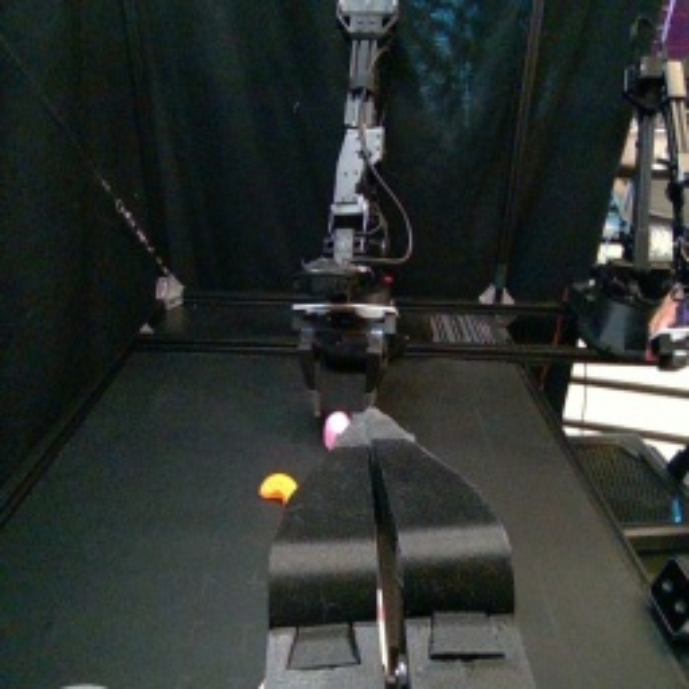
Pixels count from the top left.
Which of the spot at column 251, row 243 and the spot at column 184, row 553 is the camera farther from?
Measured from the camera, the farther of the spot at column 251, row 243 and the spot at column 184, row 553 is the spot at column 251, row 243.
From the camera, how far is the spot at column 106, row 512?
In camera coordinates, the spot at column 106, row 512 has a depth of 54.4 cm.
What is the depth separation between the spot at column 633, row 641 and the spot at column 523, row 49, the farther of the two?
Taking the spot at column 633, row 641 as the reference, the spot at column 523, row 49 is farther away by 49.3 cm.
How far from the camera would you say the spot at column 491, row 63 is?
Measured from the camera, the spot at column 491, row 63 is 92.0 cm away.
